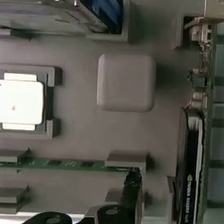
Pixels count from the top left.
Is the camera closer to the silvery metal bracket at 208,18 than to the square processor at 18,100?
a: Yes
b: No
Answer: a
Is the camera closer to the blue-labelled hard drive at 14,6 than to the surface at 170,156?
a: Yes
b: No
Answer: a
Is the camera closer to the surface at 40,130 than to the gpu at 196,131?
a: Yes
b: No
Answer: b
